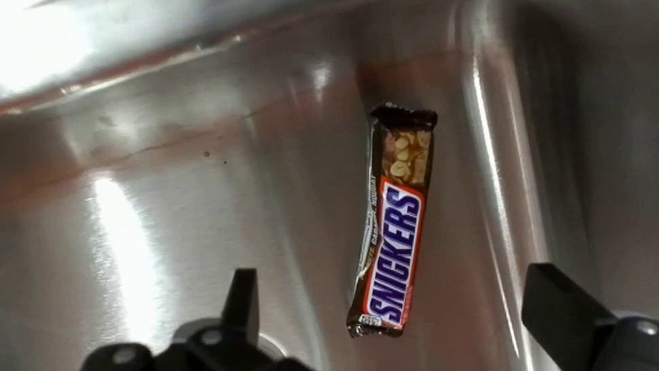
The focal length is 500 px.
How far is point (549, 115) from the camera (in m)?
0.227
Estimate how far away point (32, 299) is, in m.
0.301
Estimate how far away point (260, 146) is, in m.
0.270
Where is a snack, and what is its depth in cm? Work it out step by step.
Position in the image: (400, 147)
Endpoints: (378, 332), (404, 109)
Size in pixels = √((404 − 378)² + (332 − 109)²) = 225 px
Real size ≈ 12.6 cm
Distance from the camera = focal length × real size ÷ size in pixels = 500 × 12.6 ÷ 225 = 28.0 cm
